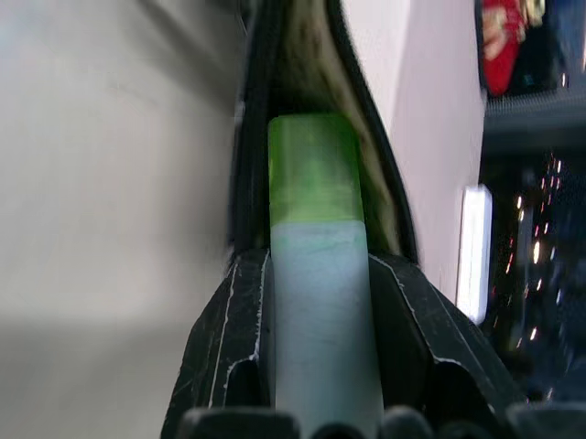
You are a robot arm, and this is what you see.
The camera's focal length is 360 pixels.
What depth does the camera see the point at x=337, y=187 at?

3.6 inches

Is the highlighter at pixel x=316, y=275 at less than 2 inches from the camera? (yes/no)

no

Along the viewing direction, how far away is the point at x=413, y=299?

2.7 inches

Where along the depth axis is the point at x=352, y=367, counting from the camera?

3.2 inches

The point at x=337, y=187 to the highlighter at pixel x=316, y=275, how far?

0.9 inches

